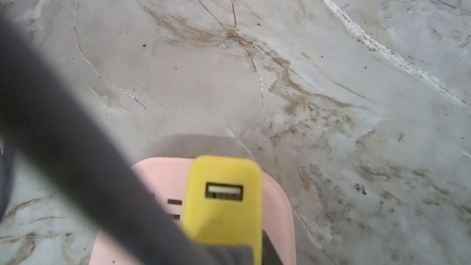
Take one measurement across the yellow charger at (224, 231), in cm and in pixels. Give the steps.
Physical size ≈ 2.3 cm
Edge pixels: (183, 230), (262, 232)
Apparent size = sqrt((262 - 183)^2 + (232 - 230)^2) = 79 px
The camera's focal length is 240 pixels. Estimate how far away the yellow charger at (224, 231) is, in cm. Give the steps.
Depth = focal length * physical size / apparent size = 240 * 2.3 / 79 = 7.0 cm
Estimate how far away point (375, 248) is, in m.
0.138
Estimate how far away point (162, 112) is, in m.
0.174
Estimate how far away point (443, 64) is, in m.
0.186
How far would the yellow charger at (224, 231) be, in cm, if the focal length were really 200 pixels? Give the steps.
Depth = focal length * physical size / apparent size = 200 * 2.3 / 79 = 5.8 cm
